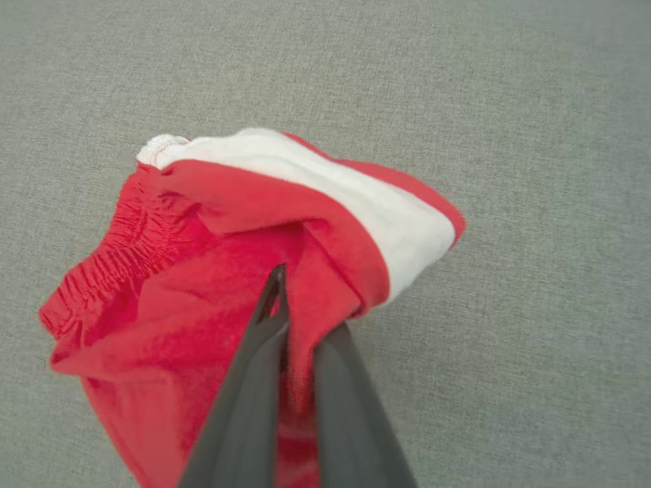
Q1. Find the distance between the spot at pixel (512, 155) and the camera.
A1. The spot at pixel (512, 155) sits about 19.4 centimeters away.

Q2. How far apart are the spot at pixel (520, 420) and the spot at pixel (181, 53) in real space, point to point?
A2. Just about 29.2 centimeters.

Q3. The spot at pixel (72, 116) and the spot at pixel (429, 69): distance?
A3. It's about 23.6 centimeters.

Q4. Which is at a greater distance from the camera, the spot at pixel (181, 53) or the spot at pixel (471, 291)?
A4. the spot at pixel (181, 53)

Q5. Measure the straight-line distance from the spot at pixel (512, 155) to the spot at pixel (471, 291).
A5. Roughly 7.9 centimeters.

Q6. In terms of depth, which comes first from the camera: the spot at pixel (429, 69) or the spot at pixel (520, 420)?
A6. The spot at pixel (520, 420), it seems.

Q7. What depth would a depth sensor at the camera report for the spot at pixel (91, 144)?
A7. The depth is 20.4 centimeters.

Q8. If I'm looking through this camera, how far away is the spot at pixel (72, 116)?
A8. About 21.0 centimeters from the camera.

